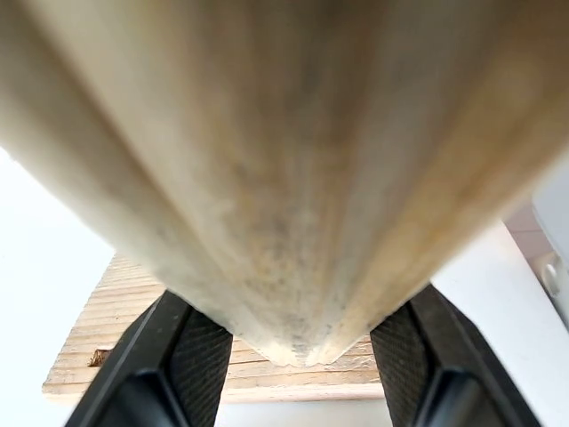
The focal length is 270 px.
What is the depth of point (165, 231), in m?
0.052
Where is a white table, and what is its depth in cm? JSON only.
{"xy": [44, 267], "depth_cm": 28.3}
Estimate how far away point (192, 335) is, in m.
0.064
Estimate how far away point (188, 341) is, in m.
0.062
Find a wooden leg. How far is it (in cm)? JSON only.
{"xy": [284, 159], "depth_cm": 4.2}
